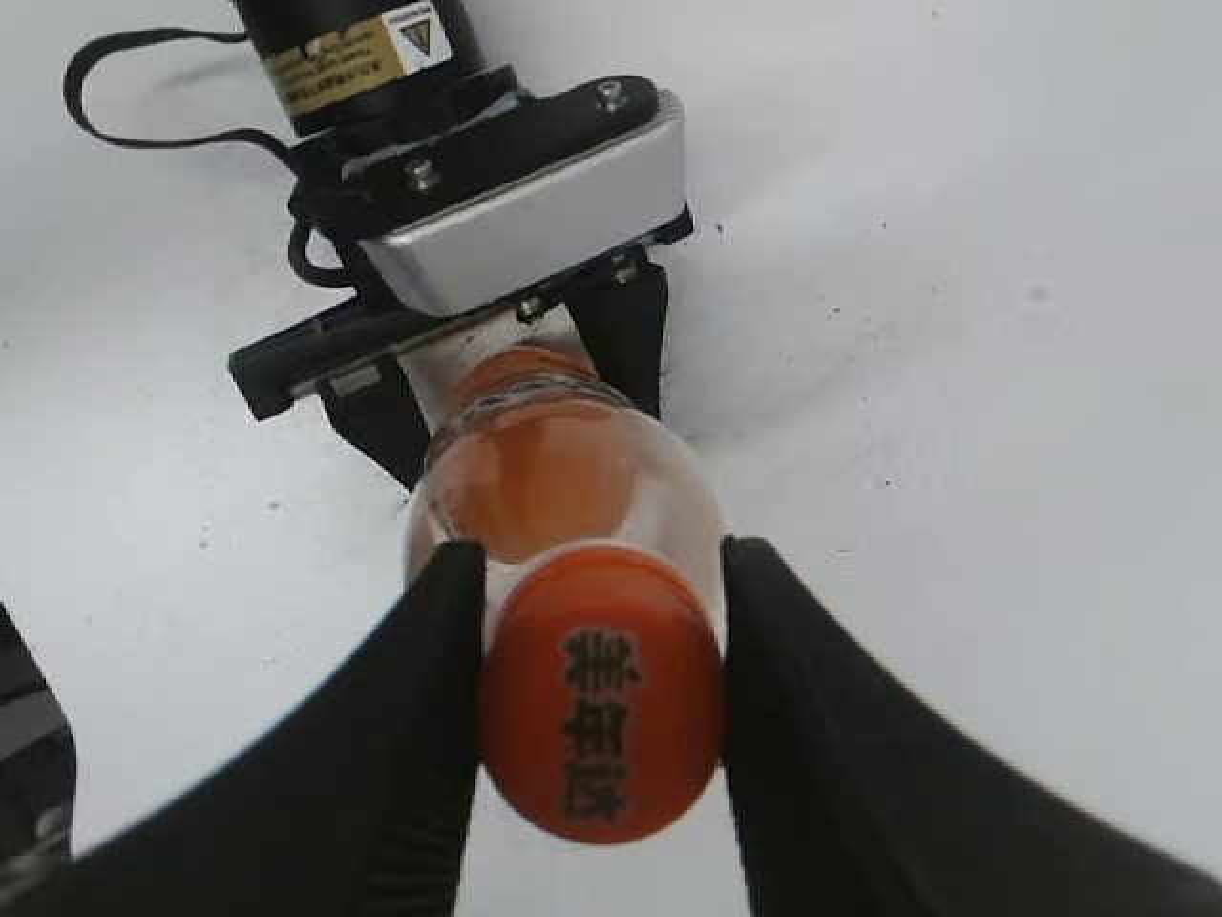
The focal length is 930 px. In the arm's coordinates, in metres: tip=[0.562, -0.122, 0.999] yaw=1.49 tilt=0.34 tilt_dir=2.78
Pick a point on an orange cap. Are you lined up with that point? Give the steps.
Orange cap: pixel (602, 692)
Where the gripper would land: (606, 619)
Offset right in the image ≈ -0.002 m
Offset up in the image ≈ -0.003 m
Image right, in the arm's axes = (cos(yaw), sin(yaw)) = (cos(1.49), sin(1.49)) = (0.081, 0.997)
Image up, in the arm's axes = (-sin(yaw), cos(yaw)) = (-0.997, 0.081)
Move = offset right × image right + offset up × image up = -0.002 × (0.081, 0.997) + (-0.003) × (-0.997, 0.081) = (0.003, -0.002) m
Target = tip + move = (0.562, -0.122) + (0.003, -0.002) = (0.565, -0.124) m
Distance to move = √(0.003² + (-0.002)²) = 0.004 m
Lined up (within 0.02 m)? 0.004 < 0.02, so yes
